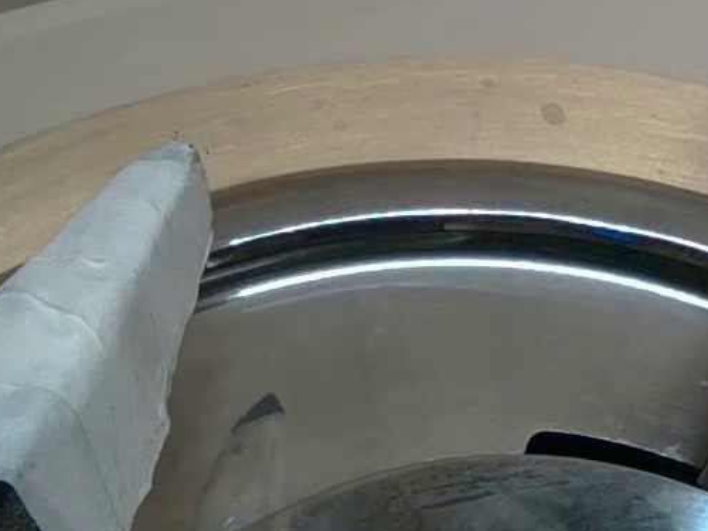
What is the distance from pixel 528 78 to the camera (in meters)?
0.14

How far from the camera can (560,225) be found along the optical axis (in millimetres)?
129

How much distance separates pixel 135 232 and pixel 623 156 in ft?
0.23

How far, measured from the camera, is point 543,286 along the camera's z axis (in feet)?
0.42

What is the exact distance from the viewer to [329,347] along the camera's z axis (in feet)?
0.42

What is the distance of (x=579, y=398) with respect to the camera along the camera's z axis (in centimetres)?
12.1

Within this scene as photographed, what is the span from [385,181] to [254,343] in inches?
1.16

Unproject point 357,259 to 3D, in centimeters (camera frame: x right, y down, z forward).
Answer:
(0.1, -0.1, 13.4)

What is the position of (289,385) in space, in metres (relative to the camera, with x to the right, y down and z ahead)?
(-0.008, 0.016, 0.128)

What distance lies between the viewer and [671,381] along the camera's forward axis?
0.394 ft

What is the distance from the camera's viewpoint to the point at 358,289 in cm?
13.2

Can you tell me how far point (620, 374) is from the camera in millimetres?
121

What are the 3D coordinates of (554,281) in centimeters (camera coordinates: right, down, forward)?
(2.9, 0.2, 12.9)

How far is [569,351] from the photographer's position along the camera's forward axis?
12.4cm
